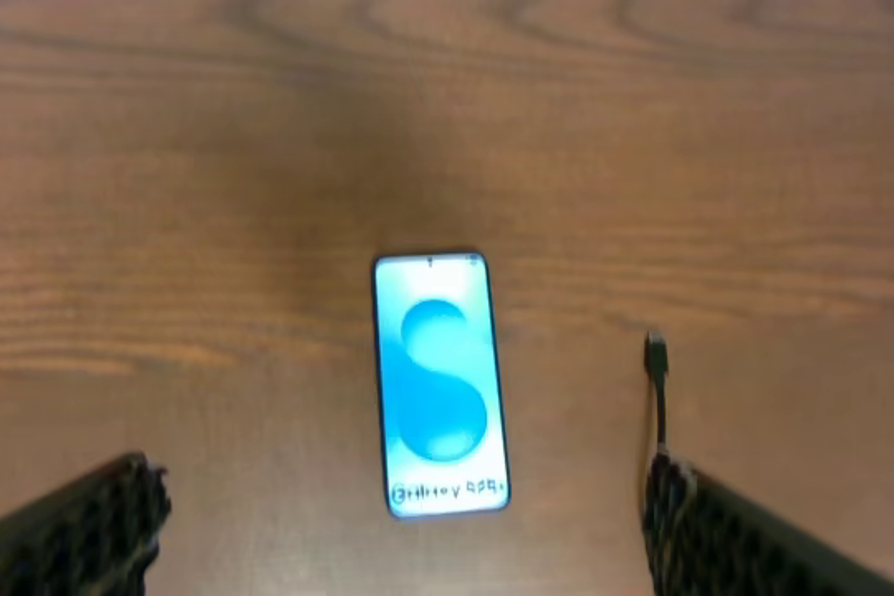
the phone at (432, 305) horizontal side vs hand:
Right.
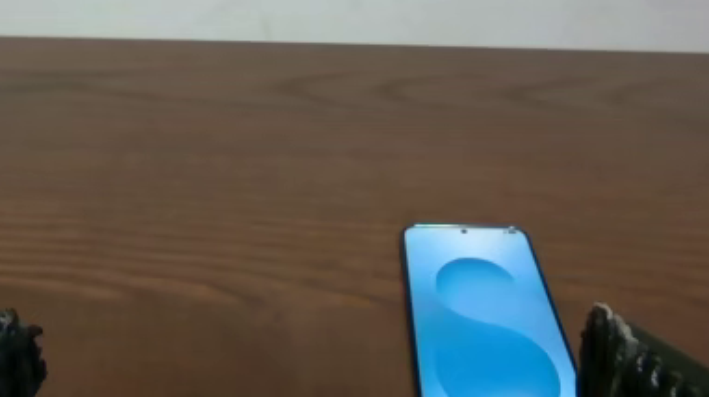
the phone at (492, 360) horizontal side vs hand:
Right.
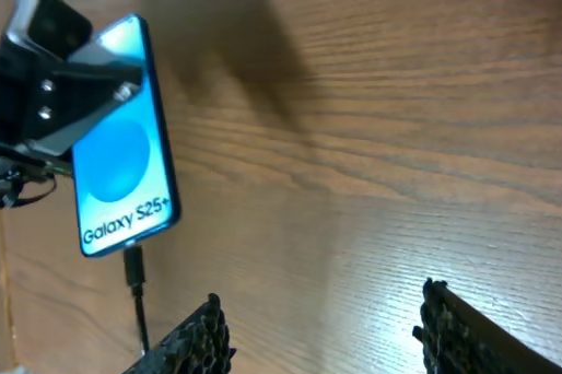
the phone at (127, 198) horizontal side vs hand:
Left.
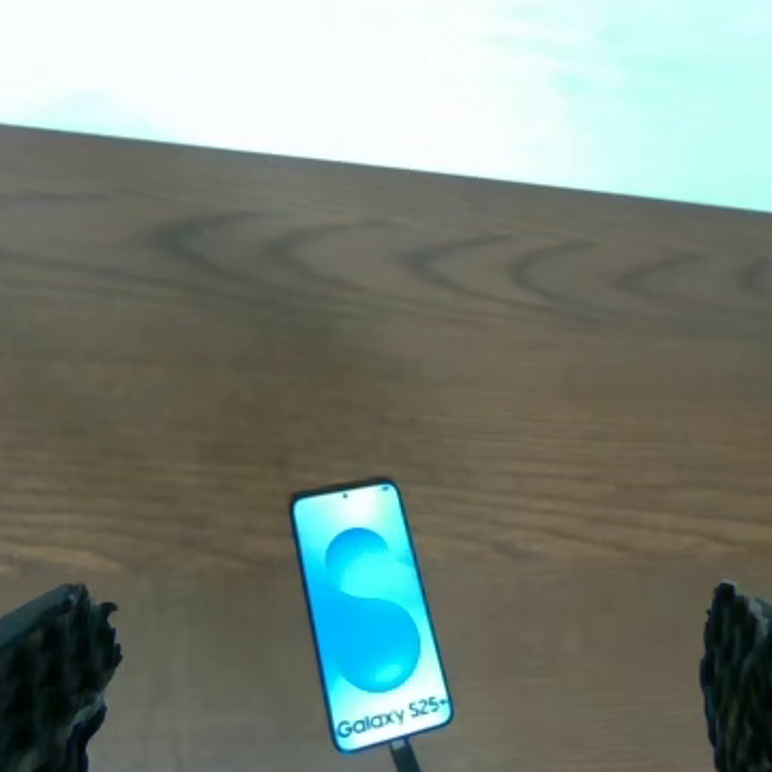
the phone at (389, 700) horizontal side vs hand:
Left.
